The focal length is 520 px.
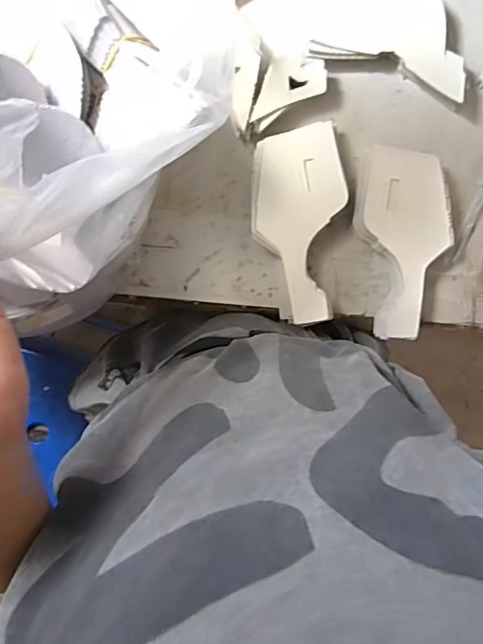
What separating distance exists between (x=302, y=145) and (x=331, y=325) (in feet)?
0.649

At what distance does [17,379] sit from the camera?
277 mm

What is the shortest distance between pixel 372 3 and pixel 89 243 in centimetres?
41.4

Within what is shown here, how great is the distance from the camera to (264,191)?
1.809ft

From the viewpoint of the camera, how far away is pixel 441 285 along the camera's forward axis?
0.620 m

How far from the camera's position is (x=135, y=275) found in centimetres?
58.3

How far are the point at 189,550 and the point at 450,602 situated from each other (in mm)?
118

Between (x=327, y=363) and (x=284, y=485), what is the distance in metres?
0.170

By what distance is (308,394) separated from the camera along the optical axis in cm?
38.1

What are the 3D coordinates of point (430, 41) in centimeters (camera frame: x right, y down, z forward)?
(20.2, -29.9, 55.2)

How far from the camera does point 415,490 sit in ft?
0.857

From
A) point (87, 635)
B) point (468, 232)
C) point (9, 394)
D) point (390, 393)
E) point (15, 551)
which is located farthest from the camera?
point (468, 232)

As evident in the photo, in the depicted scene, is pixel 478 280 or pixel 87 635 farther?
pixel 478 280

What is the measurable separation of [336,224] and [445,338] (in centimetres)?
103.7

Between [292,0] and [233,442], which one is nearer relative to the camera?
[233,442]

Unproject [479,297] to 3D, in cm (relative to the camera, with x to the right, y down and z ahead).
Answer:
(28.8, -2.9, 62.6)

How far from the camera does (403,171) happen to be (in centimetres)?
55.9

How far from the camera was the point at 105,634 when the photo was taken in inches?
9.10

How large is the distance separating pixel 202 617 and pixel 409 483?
120 millimetres

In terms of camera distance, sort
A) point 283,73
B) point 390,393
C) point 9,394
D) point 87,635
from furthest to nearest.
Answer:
point 283,73 > point 390,393 > point 9,394 > point 87,635

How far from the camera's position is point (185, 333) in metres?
0.606

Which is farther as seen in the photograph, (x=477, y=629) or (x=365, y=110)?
(x=365, y=110)

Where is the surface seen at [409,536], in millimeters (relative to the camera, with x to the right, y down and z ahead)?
(78, 100, 241)
